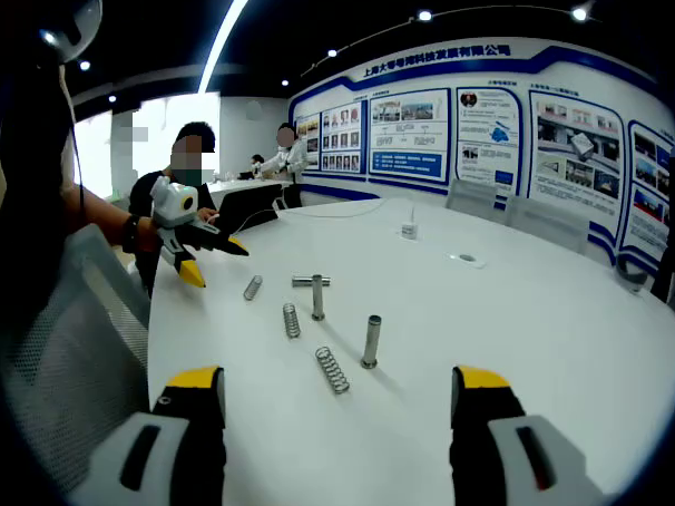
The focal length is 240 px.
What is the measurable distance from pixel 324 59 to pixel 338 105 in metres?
0.945

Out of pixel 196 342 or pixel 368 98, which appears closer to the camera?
pixel 196 342

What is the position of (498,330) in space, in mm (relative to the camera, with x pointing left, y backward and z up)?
(-213, -245, -101)

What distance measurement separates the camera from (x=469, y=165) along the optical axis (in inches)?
72.89

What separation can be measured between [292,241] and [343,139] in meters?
3.147

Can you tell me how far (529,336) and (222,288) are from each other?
18.30 inches

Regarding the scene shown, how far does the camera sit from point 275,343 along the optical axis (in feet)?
0.778

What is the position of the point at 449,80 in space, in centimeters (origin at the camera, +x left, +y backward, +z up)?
(-110.7, -167.7, 173.2)

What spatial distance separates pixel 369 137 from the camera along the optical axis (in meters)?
2.813

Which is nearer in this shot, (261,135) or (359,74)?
(359,74)

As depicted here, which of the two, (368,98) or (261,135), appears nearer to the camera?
(368,98)

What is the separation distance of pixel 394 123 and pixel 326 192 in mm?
1782

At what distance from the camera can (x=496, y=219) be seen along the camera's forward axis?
176.9 cm

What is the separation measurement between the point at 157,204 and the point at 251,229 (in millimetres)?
381

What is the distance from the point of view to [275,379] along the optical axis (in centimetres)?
19.1

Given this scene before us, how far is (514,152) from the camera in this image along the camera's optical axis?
4.721 ft

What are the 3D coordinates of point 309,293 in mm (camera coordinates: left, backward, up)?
(42, -339, -59)

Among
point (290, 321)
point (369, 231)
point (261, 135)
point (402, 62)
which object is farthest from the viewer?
point (261, 135)

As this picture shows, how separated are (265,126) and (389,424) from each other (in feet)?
16.878

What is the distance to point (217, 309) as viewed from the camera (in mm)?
290

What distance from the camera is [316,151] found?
3869 millimetres

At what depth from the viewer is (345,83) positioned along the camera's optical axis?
2.843m

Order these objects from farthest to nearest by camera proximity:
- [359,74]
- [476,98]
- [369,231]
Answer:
[359,74], [476,98], [369,231]
